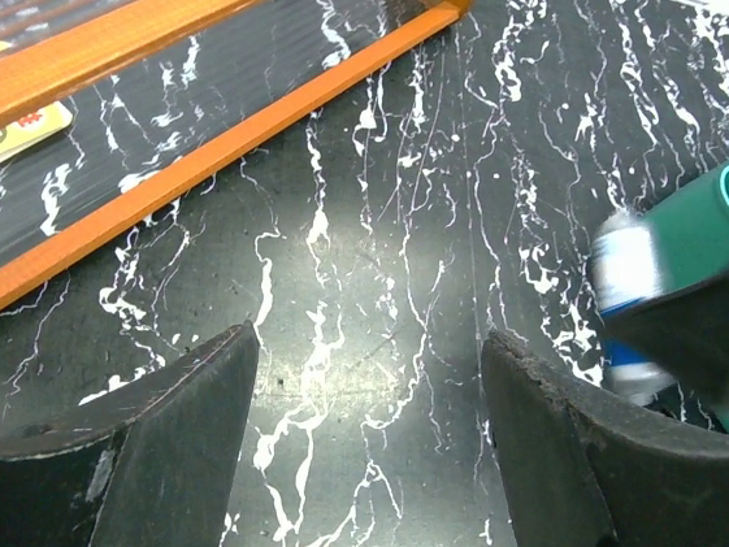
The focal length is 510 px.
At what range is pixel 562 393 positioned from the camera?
0.092 m

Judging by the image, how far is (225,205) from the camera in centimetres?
36.7

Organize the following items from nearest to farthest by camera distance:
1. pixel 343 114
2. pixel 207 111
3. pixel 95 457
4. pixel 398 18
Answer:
pixel 95 457 → pixel 207 111 → pixel 343 114 → pixel 398 18

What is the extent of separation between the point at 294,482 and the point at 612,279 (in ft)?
0.750

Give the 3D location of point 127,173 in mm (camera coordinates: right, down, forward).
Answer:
(-164, -69, 354)

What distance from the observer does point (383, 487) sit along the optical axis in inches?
13.08

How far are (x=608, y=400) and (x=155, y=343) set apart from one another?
294 mm

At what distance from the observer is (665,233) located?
0.378m

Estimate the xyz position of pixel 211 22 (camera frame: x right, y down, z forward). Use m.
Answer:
(-0.070, -0.115, 0.233)

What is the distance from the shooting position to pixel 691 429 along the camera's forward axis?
7.8 cm

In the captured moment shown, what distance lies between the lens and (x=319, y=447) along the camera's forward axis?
33.0 cm

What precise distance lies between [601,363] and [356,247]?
22.0cm

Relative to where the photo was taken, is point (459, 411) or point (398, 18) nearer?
point (459, 411)

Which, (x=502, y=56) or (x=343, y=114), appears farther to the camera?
(x=502, y=56)

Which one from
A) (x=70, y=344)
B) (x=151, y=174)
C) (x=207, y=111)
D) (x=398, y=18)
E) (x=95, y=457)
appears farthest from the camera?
(x=398, y=18)

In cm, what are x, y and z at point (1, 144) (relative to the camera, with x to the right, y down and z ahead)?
(-23.0, -8.2, 32.4)

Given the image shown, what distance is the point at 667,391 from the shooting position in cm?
41.6

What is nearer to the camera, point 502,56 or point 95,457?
point 95,457

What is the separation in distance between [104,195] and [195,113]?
0.092 metres

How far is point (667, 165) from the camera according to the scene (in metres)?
0.506

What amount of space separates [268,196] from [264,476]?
193 mm

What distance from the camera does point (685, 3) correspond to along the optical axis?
611mm

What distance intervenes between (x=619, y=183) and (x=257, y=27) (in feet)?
1.171
